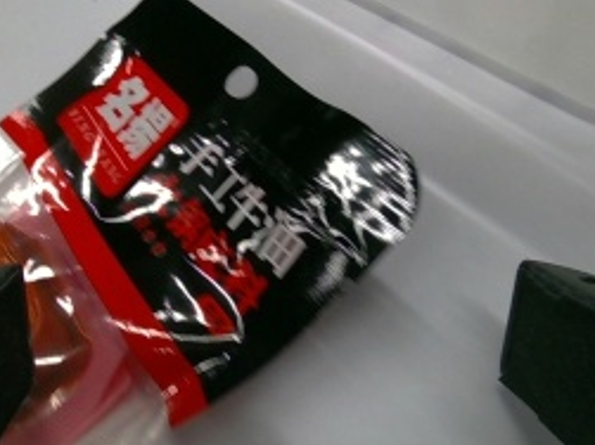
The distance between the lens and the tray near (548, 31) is 13.9 cm.
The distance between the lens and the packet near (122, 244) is 11.9 cm.
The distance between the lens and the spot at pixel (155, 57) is 14.4 cm.
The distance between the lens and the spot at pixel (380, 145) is 11.0 cm.
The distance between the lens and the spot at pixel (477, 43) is 14.3 cm.
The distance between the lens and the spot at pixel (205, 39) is 14.1 cm.
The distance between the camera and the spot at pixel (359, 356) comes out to 11.2 cm.
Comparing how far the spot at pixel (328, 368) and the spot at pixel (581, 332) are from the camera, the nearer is the spot at pixel (581, 332).
